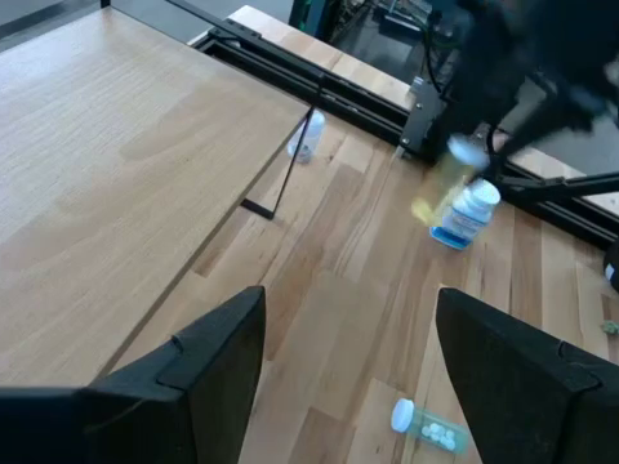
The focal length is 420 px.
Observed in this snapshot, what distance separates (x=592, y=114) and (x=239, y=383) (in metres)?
0.278

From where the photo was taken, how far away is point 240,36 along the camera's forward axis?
0.625 m

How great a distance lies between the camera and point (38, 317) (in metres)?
0.195

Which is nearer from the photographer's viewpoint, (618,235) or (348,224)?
(348,224)

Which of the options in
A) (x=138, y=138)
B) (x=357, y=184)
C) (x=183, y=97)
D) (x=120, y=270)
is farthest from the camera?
(x=357, y=184)

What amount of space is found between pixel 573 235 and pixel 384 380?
40.5 centimetres

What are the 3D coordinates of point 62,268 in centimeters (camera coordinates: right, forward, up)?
(-12.4, 21.2, -1.9)

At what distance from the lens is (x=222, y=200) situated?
0.878 ft

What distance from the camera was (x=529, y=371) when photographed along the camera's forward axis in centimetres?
6.7

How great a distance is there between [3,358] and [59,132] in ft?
0.479

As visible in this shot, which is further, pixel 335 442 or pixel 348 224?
pixel 348 224

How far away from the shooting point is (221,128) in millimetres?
308

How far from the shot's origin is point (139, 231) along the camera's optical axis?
9.33 inches

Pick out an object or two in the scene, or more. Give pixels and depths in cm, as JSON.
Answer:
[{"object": "white bottle", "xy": [466, 215], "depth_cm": 47.3}]

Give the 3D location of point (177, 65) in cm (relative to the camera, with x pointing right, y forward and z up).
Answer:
(-10.6, 33.9, 13.4)

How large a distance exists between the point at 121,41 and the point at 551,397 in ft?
1.238

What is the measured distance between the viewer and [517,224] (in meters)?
0.575

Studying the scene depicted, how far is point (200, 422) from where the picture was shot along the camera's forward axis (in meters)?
0.063
